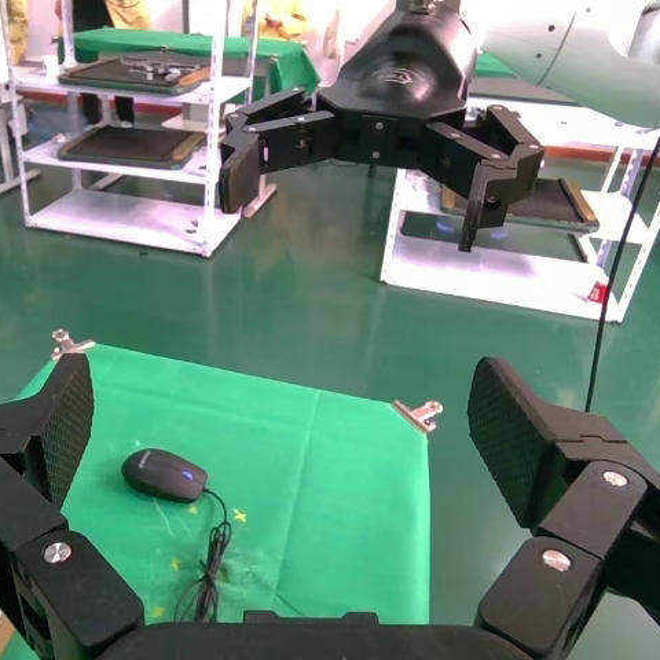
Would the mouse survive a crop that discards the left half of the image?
No
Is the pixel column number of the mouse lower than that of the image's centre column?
Yes
